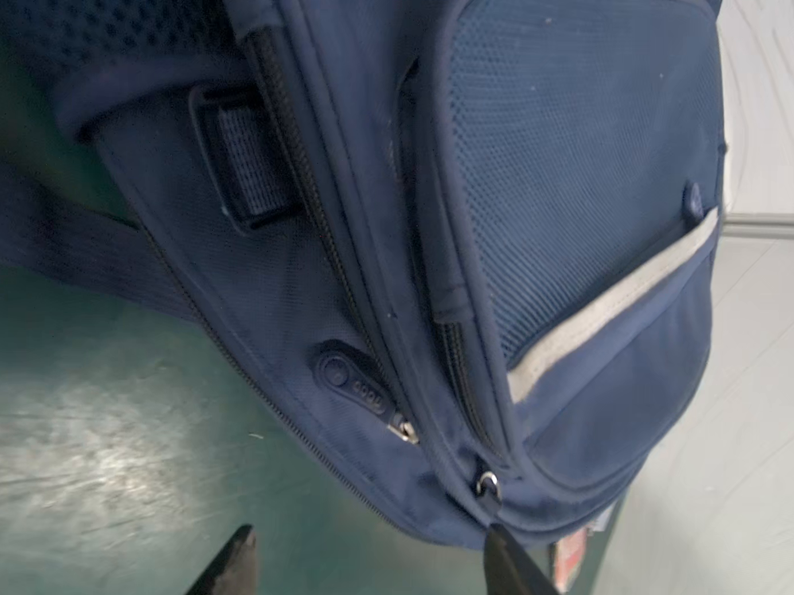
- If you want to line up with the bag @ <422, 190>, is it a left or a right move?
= right
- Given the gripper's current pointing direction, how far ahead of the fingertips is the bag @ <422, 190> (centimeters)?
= 3.5
